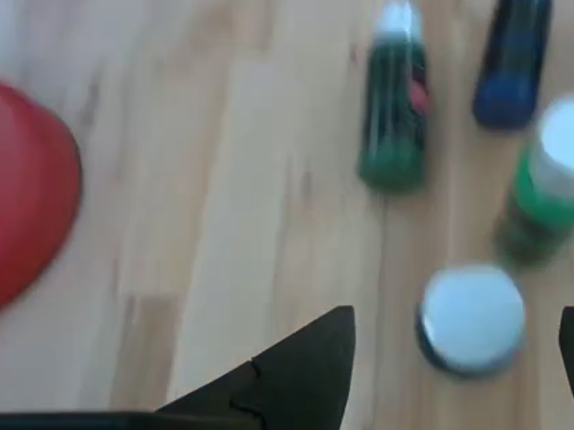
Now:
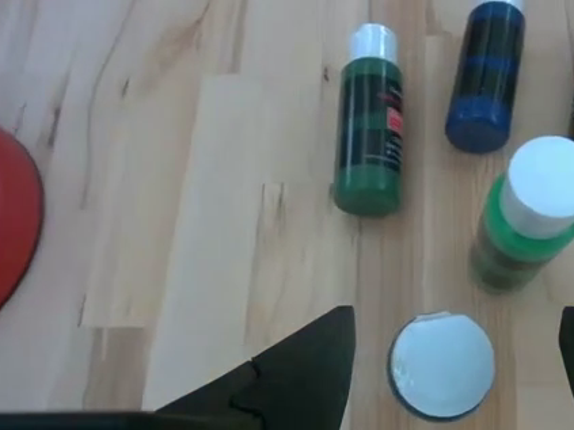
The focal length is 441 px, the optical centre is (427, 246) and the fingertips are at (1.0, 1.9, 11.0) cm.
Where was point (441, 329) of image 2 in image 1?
[472, 282]
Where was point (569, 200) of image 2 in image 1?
out of view
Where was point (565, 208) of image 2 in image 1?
out of view
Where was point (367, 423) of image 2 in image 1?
[389, 395]
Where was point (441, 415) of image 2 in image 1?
[469, 367]
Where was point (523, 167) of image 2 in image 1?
[555, 127]
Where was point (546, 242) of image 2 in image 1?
out of view
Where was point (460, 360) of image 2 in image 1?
[493, 311]
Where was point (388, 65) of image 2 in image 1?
[415, 43]
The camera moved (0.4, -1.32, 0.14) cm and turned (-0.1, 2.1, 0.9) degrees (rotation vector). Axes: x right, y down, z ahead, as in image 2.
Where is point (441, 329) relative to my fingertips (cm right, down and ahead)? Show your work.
Match in image 1: (472, 282)
Lens distortion: small
With the camera's turn undone = (472, 282) rotated by (0.1, -2.1, -0.9) degrees = (456, 281)
Disparity in y = 281 - 329 = -48 px
Pixels from centre = 281 - 246 = 35 px
Depth = (focal length · move down - pixels from centre · move ahead) / disparity = (441 · (-1.32) - 35 · 0.14) / (-48) = (-582.12 - 4.9) / (-48) = -587.02 / (-48) = 12.2 cm
Right of the camera = (x - centre x) · depth / focal length = (441 - 427) · 12.2 / 441 = 0.4 cm
Down from the camera = (y - centre y) · depth / focal length = (329 - 246) · 12.2 / 441 = 2.3 cm
From the fingertips = (right, down, depth) - fingertips = (0.4, 2.3, 12.2) - (1.0, 1.9, 11.0) = (-0.6, 0.4, 1.2) cm
If I closed now, would that point be between the fingertips? maybe
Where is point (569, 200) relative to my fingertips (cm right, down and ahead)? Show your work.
Match in image 1: out of view, so can't triangulate
Depth ≈ 12.9 cm
Right of the camera = (x - centre x) · depth / focal length = (569 - 427) · 12.9 / 441 = 4.2 cm
Down from the camera = (y - centre y) · depth / focal length = (200 - 246) · 12.9 / 441 = -1.3 cm
From the fingertips = (right, down, depth) - fingertips = (4.2, -1.3, 12.9) - (1.0, 1.9, 11.0) = (3.2, -3.2, 1.9) cm
If I closed now, would that point be between the fingertips? no
